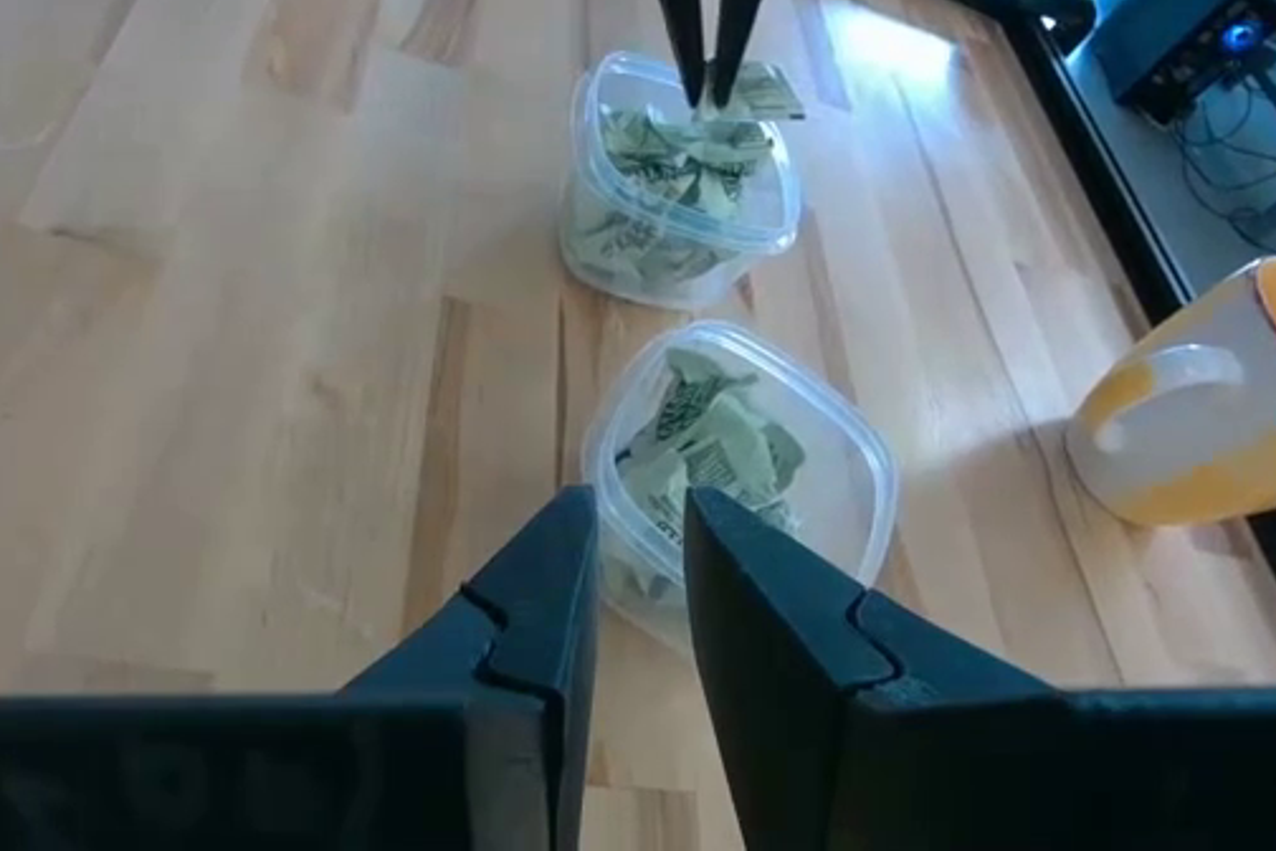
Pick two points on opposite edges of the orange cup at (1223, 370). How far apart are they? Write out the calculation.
Actual size ≈ 8.9 cm
Opposite edges: (1200, 295), (1268, 510)
Size in pixels = √((1268 - 1200)² + (510 - 295)²) = 225 px
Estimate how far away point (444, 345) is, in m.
0.282
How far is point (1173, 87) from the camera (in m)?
2.945
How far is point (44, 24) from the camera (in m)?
0.291
